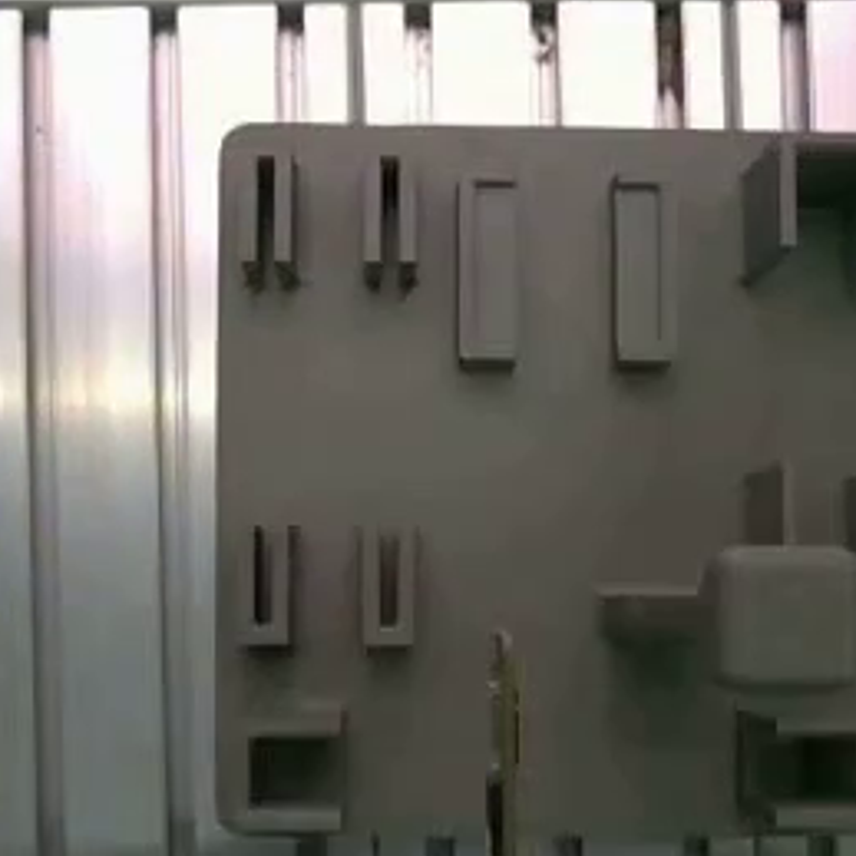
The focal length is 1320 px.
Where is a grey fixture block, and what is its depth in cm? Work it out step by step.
Position in the image: (540, 444)
Endpoints: (562, 830), (569, 129)
Apparent span = sqrt((569 - 562)^2 + (830 - 129)^2) = 701 px
Real span: about 21.5 cm
Distance from the camera = focal length * real span / apparent span = 1320 * 21.5 / 701 = 40.5 cm
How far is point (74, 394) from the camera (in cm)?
40.4
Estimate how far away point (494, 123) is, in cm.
40.3
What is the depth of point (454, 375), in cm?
40.0
